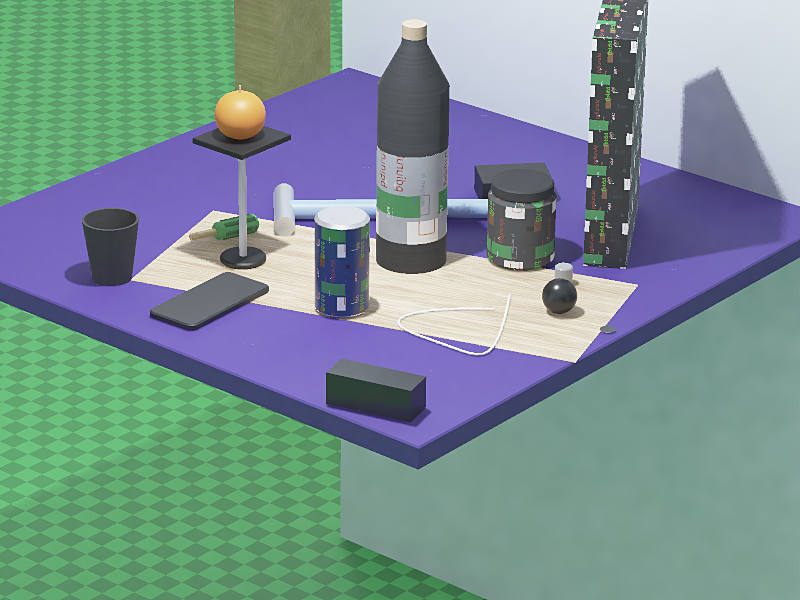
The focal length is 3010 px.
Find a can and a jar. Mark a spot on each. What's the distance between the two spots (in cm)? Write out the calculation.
Can: pixel (341, 262), depth ~ 356.2 cm
Jar: pixel (521, 220), depth ~ 369.5 cm
Difference in the image plane ~ 22.5 cm
Depth difference = 369.5 - 356.2 = 13.3 cm
Distance = sqrt(difference in the image plane**2 + depth difference**2) = sqrt(22.5**2 + 13.3**2) = 26.1 cm
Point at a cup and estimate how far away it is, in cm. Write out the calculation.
Pixel: (111, 244)
Opposite edges: (110, 208), (110, 285)
Span in the image = 285 - 208 = 77 px
Actual span ~ 9.8 cm
Depth = focal length * actual span / span in the image = 3010 * 9.8 / 77 = 383.1 cm
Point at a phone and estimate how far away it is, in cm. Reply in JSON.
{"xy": [209, 301], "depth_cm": 361.7}
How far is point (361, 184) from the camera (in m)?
3.977
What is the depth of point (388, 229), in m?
3.703
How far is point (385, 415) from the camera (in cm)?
336.5
